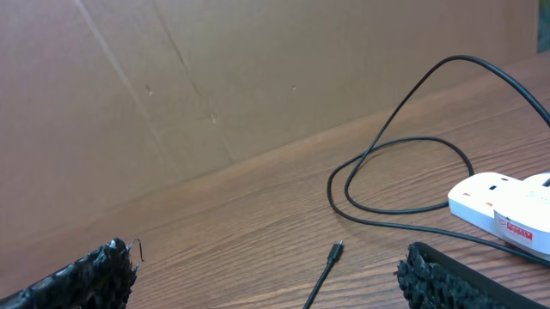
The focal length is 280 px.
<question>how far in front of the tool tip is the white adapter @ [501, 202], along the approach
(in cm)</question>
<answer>approx. 13.8 centimeters</answer>
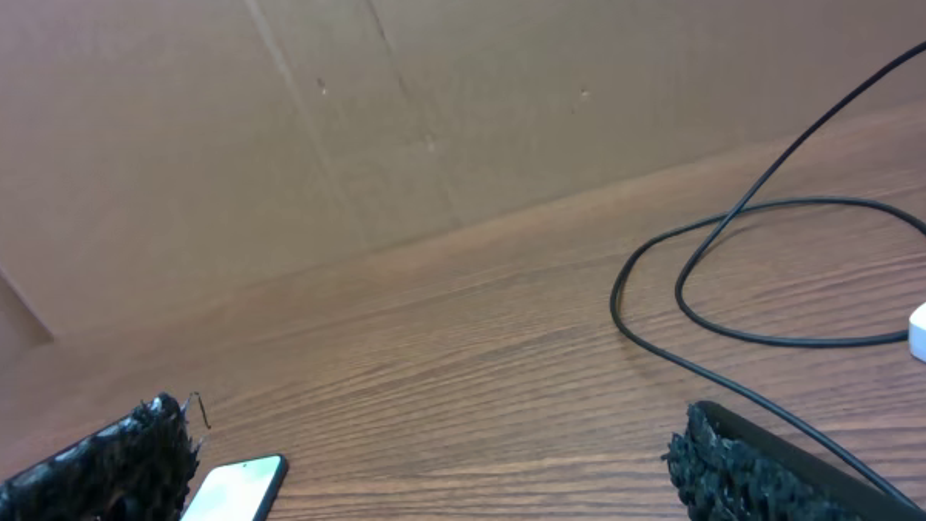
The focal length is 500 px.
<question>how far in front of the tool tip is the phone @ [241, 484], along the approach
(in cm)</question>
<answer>approx. 19.3 centimeters</answer>
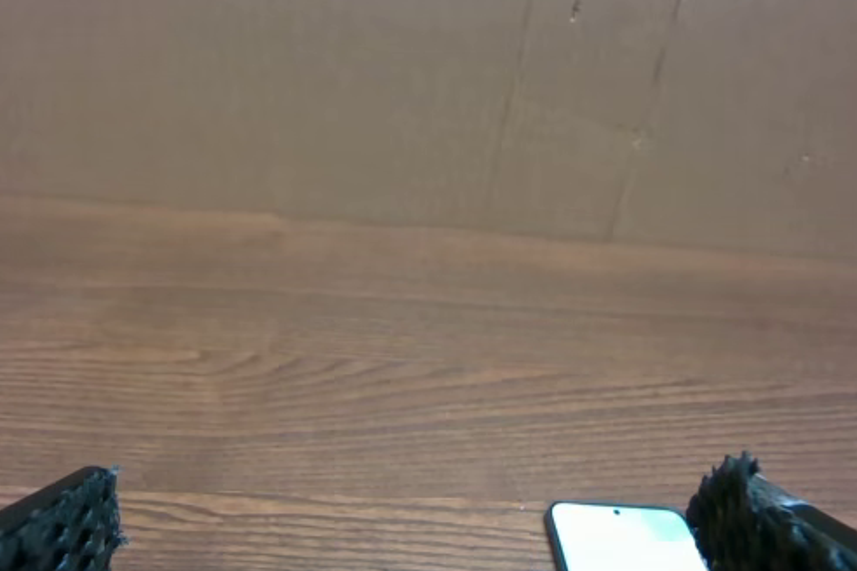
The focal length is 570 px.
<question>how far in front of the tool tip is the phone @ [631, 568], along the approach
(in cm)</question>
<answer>approx. 11.8 centimeters</answer>
